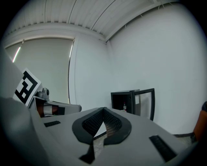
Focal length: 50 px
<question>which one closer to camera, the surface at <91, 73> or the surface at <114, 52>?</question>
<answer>the surface at <91, 73></answer>
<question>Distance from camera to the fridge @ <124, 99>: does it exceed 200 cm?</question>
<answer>no</answer>
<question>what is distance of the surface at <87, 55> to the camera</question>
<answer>97.3 cm</answer>
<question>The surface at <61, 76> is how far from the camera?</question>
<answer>69.0 cm</answer>
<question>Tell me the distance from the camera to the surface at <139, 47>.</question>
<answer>73.2 cm</answer>
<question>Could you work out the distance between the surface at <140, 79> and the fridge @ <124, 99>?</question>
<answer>48.9 cm</answer>
